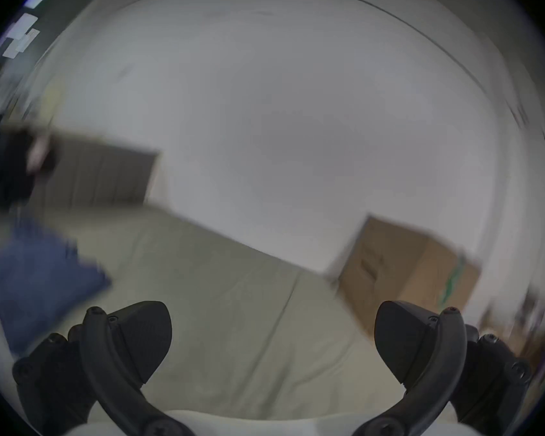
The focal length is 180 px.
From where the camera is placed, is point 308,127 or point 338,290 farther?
point 308,127

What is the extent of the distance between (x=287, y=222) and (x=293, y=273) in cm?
32.9

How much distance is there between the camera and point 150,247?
708mm

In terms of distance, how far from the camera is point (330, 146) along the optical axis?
1.050m

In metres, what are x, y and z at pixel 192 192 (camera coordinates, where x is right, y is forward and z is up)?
(-0.548, 1.167, 0.174)

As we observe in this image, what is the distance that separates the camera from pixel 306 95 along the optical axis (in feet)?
3.312

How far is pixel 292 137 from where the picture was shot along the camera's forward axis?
1.064 metres

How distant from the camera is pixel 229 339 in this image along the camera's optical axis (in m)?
0.410

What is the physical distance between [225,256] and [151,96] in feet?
4.687

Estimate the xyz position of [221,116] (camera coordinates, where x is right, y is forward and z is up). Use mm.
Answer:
(-343, 1077, 681)

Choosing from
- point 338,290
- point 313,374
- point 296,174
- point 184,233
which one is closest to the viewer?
point 313,374

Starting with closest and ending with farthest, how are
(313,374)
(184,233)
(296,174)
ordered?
1. (313,374)
2. (184,233)
3. (296,174)

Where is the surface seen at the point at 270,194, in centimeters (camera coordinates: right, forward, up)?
(-1.4, 113.0, 14.8)

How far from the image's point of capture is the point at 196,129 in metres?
1.101

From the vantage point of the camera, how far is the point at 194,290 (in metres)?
0.560

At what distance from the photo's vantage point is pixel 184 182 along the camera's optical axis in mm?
1161

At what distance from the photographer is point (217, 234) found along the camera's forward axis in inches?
46.17

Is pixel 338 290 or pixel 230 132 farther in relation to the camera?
pixel 230 132

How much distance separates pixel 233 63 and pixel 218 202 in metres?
1.037

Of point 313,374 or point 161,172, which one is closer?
point 313,374

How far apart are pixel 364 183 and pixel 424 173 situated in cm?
50.9

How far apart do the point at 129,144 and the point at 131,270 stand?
1241 millimetres

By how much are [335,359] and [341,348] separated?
2.57 inches
